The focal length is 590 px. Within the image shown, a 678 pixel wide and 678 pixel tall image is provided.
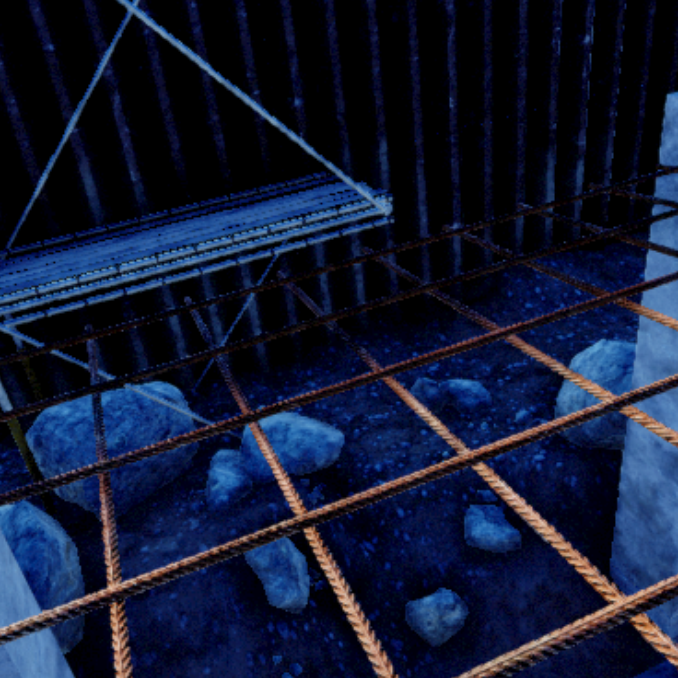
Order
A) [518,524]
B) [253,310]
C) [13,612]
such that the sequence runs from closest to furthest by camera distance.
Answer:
[13,612] < [518,524] < [253,310]

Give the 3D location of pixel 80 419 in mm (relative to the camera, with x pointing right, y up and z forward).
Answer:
(-2539, -780, 5518)

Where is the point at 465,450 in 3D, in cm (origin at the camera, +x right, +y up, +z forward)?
(32, -29, 159)

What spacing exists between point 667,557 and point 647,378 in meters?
1.50

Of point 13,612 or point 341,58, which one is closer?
point 13,612

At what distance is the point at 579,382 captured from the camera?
71.5 inches

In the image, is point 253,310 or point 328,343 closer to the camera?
point 253,310

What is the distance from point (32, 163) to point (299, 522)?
578 centimetres

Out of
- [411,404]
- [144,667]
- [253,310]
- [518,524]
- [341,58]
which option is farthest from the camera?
[253,310]

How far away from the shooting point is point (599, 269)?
9.08m

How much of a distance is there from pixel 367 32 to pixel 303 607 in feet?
19.7

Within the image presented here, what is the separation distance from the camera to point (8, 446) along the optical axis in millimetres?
6691

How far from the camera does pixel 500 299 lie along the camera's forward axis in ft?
28.0

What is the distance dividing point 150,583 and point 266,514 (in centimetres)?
435

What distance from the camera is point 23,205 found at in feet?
19.5

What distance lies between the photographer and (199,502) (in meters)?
5.63

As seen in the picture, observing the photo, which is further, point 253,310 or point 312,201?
point 253,310

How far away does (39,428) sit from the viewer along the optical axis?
5.47 metres

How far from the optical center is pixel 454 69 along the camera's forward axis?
23.8 feet

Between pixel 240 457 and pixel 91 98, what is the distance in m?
4.06

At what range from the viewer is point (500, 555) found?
5.87 metres

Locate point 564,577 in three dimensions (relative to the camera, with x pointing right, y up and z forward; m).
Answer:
(2.02, -2.17, 5.79)

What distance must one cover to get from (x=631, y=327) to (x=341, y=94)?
471cm
